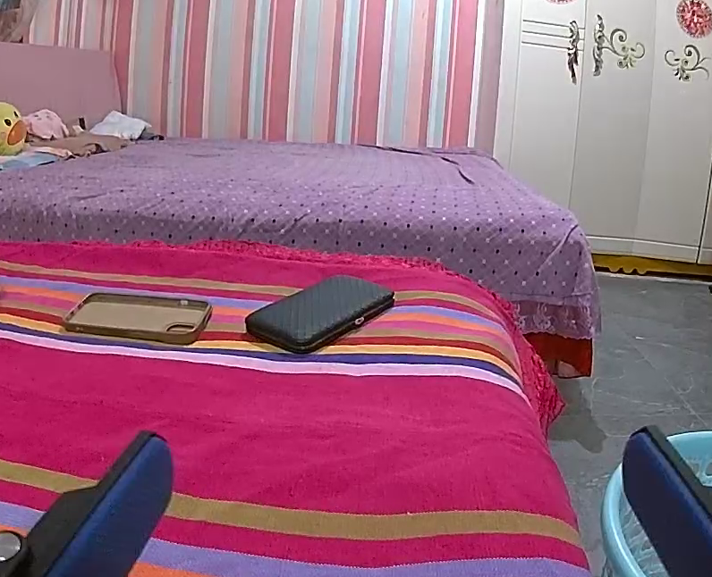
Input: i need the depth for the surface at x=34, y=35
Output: 88.3 in
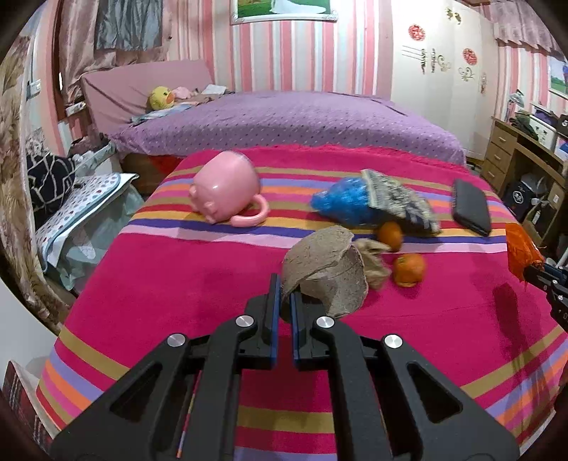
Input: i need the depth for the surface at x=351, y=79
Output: 87.6 in
